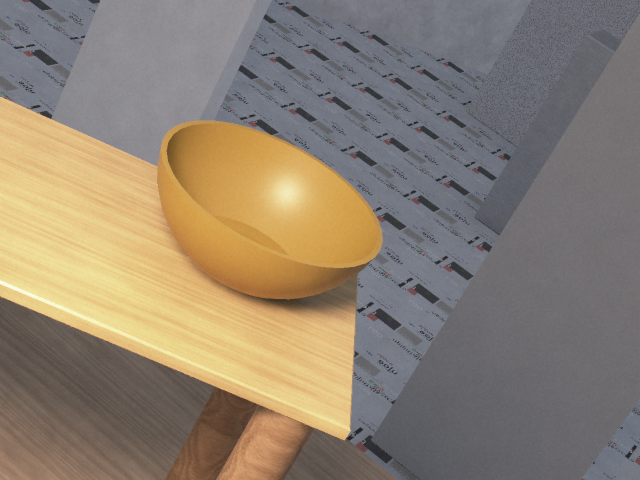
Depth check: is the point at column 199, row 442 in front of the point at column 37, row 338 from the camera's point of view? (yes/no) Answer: Yes
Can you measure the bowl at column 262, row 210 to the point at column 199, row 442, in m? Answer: Approximately 0.16 m
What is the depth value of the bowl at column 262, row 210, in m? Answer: Approximately 0.72 m
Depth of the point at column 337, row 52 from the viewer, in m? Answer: Approximately 3.69 m
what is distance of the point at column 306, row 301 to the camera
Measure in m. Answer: Approximately 0.69 m
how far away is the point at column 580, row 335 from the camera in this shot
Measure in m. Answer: Approximately 2.03 m
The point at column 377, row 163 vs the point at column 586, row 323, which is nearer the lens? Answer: The point at column 586, row 323
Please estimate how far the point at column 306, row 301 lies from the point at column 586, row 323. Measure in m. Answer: Approximately 1.40 m
